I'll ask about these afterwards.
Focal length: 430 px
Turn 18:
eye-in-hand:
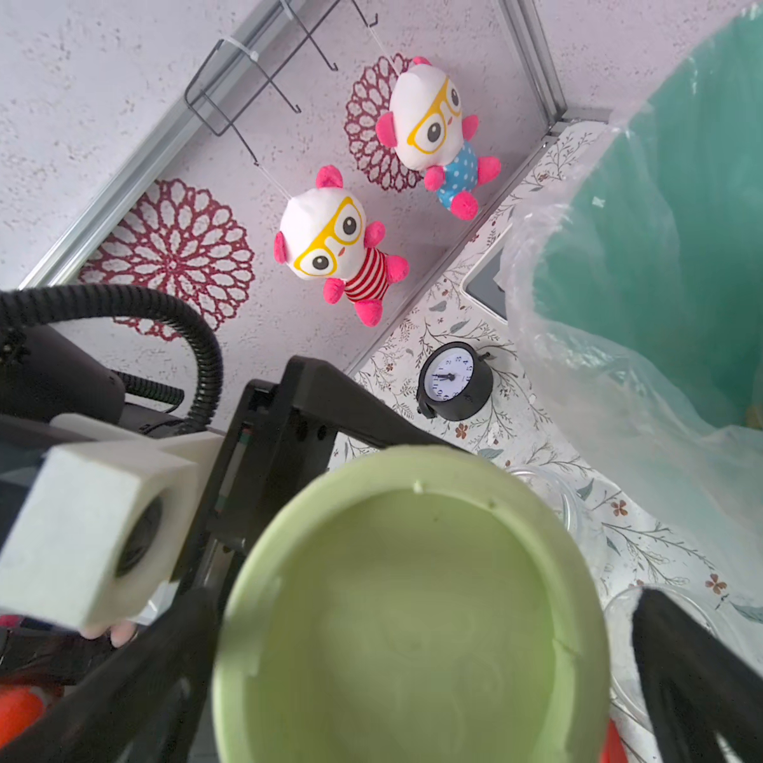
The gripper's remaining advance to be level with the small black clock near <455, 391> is 390 millimetres.
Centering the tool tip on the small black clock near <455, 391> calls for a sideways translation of 31 millimetres right.
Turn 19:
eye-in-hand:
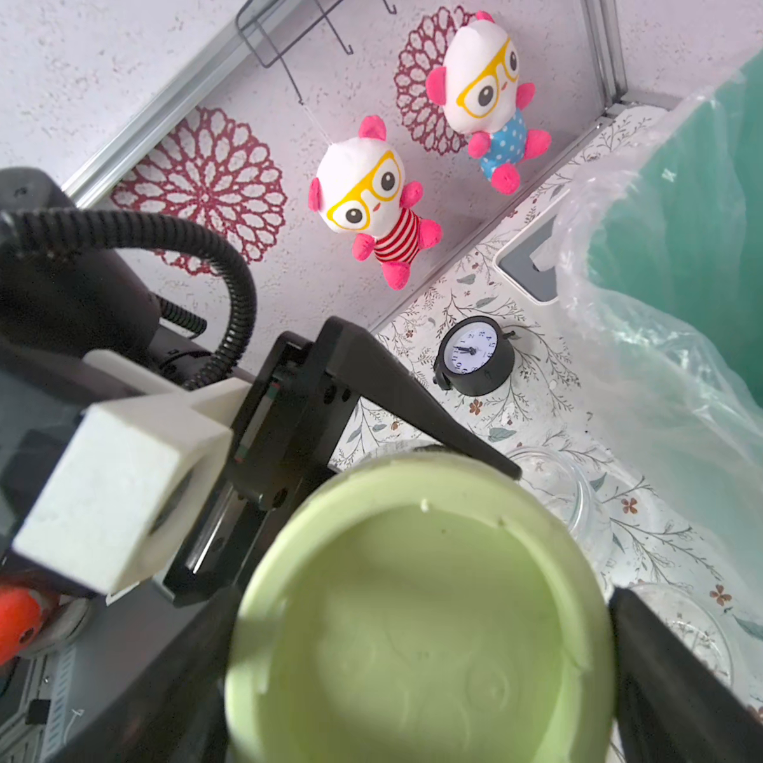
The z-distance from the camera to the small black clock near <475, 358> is 513 millimetres.
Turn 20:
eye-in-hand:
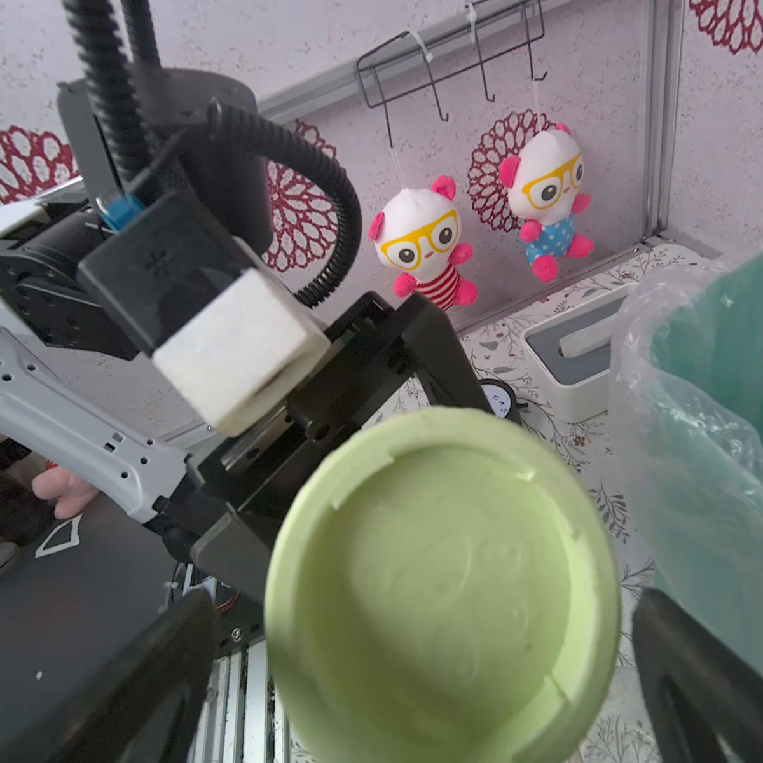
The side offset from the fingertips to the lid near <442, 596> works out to 3 millimetres right.
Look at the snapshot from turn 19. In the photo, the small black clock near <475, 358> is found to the right of the gripper.
